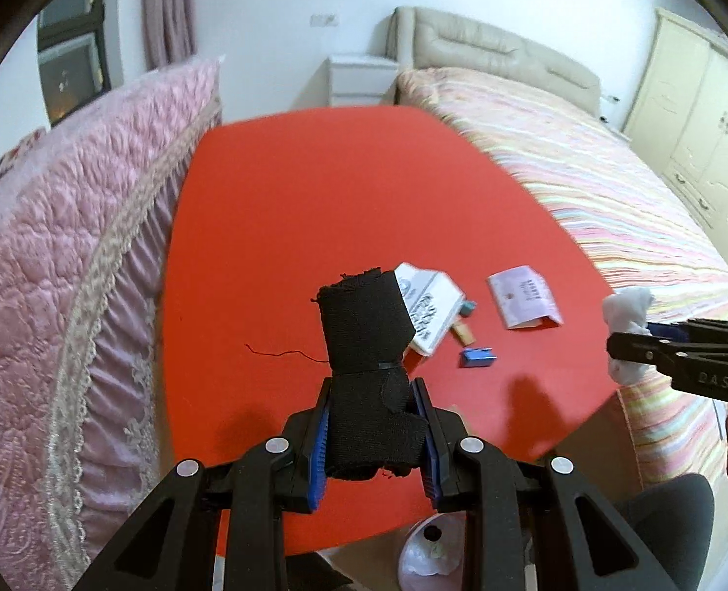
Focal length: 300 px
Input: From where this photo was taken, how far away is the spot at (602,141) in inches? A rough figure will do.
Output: 45
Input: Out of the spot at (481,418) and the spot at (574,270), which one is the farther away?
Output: spot at (574,270)
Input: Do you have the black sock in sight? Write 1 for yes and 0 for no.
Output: 1
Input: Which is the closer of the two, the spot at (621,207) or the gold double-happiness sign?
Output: Not in frame.
